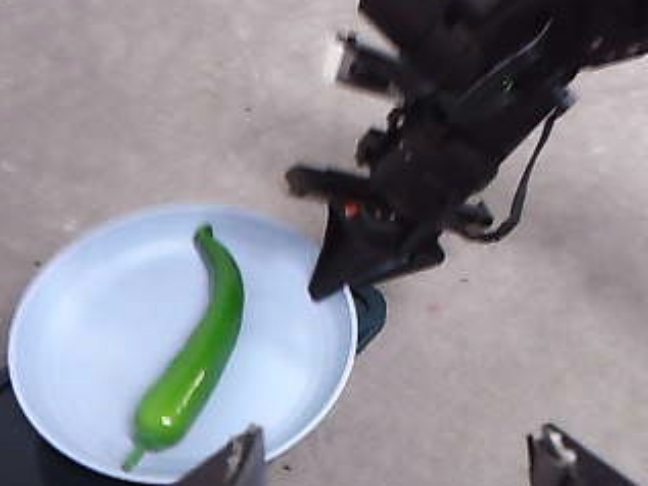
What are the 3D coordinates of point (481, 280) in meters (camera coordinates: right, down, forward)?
(0.114, 0.027, 0.665)

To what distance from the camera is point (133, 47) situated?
0.852 meters

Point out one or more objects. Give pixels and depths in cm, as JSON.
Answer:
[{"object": "plate", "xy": [90, 319], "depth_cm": 62.2}, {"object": "pepper", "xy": [191, 360], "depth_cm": 58.6}]

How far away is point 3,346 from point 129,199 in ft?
0.506

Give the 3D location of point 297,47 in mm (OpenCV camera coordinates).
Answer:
(-24, -179, 863)

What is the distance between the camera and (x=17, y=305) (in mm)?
637

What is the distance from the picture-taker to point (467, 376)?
60.3cm

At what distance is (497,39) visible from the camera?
18.58 inches

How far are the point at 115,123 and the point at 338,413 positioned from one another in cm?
33.6

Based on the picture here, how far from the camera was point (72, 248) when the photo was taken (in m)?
0.639

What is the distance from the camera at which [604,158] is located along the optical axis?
76.7cm

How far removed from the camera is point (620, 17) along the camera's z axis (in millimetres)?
439

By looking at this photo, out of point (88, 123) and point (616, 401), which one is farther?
point (88, 123)

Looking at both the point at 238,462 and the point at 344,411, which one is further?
the point at 344,411

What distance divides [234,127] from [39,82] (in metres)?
0.172

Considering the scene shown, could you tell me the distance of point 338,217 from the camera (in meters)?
0.580

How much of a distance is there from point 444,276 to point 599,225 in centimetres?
14.0

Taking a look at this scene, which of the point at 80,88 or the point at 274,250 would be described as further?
the point at 80,88
